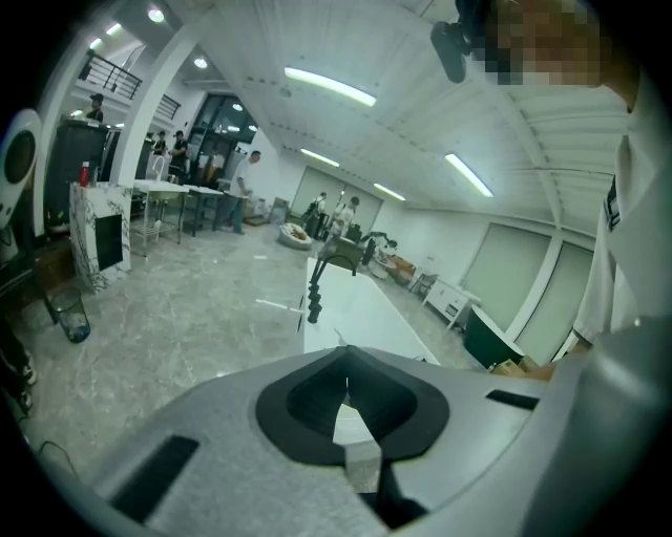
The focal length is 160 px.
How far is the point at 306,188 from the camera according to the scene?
5592 mm

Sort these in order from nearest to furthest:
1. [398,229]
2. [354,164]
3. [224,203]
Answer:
[224,203] < [354,164] < [398,229]

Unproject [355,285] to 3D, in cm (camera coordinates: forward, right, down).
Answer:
(163.4, 15.5, 17.8)

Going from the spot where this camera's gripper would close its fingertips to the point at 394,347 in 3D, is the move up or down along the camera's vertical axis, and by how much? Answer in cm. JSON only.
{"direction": "down", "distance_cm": 48.1}

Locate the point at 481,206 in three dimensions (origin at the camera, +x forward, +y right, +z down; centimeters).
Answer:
(293.0, 338.4, -151.0)

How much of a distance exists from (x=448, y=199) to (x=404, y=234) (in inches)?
87.12

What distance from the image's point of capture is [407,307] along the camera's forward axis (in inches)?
121.19

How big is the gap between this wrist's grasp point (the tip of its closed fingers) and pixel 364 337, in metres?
1.275

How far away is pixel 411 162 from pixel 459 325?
3749 mm

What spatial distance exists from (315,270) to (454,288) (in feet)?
10.691

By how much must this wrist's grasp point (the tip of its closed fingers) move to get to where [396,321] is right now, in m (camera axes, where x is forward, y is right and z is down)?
(0.981, 0.398, 0.332)

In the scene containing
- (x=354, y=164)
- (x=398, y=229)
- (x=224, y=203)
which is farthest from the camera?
(x=398, y=229)

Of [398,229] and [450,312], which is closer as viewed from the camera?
[450,312]

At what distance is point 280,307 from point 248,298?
348 millimetres

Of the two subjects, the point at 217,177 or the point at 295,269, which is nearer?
the point at 295,269

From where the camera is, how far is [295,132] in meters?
3.538

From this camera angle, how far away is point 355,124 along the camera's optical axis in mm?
2434

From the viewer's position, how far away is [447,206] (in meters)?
4.049

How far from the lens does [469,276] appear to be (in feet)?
10.454

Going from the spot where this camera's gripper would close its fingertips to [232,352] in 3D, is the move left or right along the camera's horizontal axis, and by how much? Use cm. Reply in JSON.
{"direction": "left", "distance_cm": 74.2}

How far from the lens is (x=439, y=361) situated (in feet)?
5.485

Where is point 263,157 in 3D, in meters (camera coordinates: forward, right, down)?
(5.019, -2.972, -4.269)

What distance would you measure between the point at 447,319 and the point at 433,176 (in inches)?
126.20

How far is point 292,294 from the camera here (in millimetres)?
1881

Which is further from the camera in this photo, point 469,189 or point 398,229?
point 398,229

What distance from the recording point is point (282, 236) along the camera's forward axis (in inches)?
142.67

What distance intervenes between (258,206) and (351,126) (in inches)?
168.76
